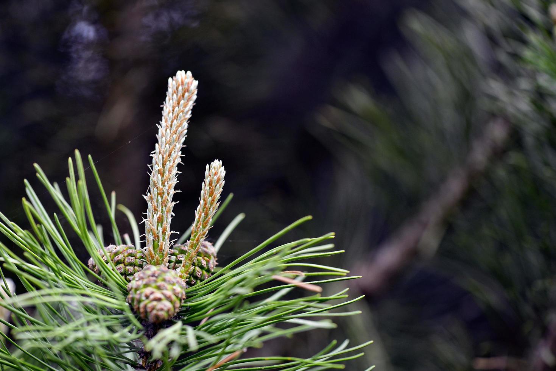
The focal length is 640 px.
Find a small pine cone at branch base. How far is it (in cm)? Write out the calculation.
Position in the image: (156, 293)
Edges: (137, 313), (176, 272)
Size in pixels = √((176 − 137)² + (313 − 272)²) = 57 px
Physical size ≈ 2.2 cm
Depth = focal length × physical size ÷ size in pixels = 640 × 2.2 ÷ 57 = 24.7 cm
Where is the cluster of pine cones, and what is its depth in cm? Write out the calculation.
Position in the image: (157, 279)
Edges: (93, 271), (212, 273)
Size in pixels = √((212 − 93)² + (273 − 271)²) = 119 px
Physical size ≈ 4.6 cm
Depth = focal length × physical size ÷ size in pixels = 640 × 4.6 ÷ 119 = 24.7 cm
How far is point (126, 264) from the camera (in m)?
0.265
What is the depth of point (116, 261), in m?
0.265
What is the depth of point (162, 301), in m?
0.241
